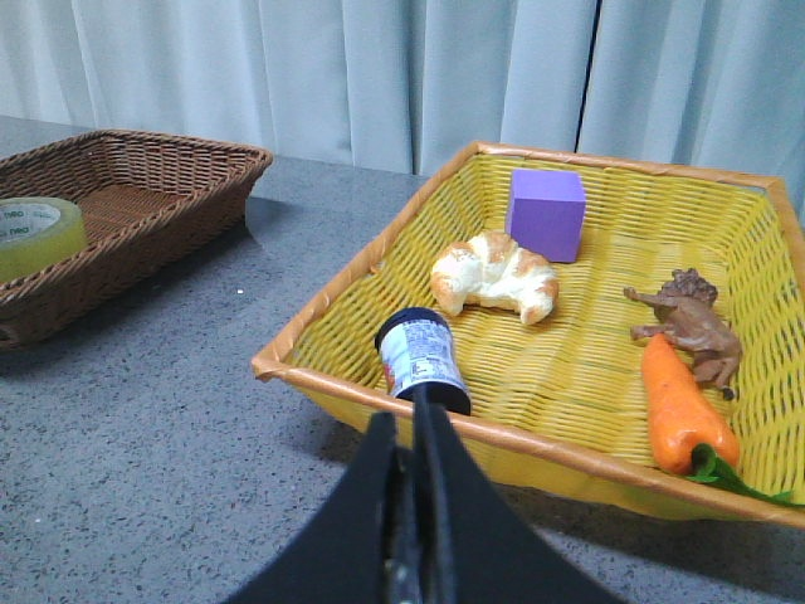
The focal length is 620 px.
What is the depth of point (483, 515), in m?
0.08
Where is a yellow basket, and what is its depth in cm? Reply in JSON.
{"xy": [591, 365], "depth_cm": 42.7}
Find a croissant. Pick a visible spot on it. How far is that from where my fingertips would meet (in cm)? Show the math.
Where the fingertips would meet: pixel (414, 457), depth ≈ 11.7 cm
Croissant: pixel (493, 278), depth ≈ 47.1 cm
Forward = object depth - fingertip depth = 47.1 - 11.7 = 35.4 cm
Right of the fingertips ≈ 7.0 cm
Down from the fingertips ≈ -3.9 cm
Straight-line distance = √(forward² + right² + down²) = √(35.4² + 7.0² + (-3.9)²) = 36.3 cm
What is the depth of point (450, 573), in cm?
6.6
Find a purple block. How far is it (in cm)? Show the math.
Position in the image: (547, 214)
Opposite edges: (508, 210), (583, 219)
Span in pixels = √((583 - 508)² + (219 - 210)²) = 76 px
Actual span ≈ 6.2 cm
Depth = focal length · actual span / span in pixels = 620 · 6.2 / 76 = 50.6 cm
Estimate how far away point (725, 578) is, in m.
0.30
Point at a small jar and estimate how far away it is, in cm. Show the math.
Position in the image: (424, 359)
Opposite edges: (386, 376), (454, 356)
Span in pixels = √((454 - 386)² + (376 - 356)²) = 71 px
Actual span ≈ 4.1 cm
Depth = focal length · actual span / span in pixels = 620 · 4.1 / 71 = 35.8 cm
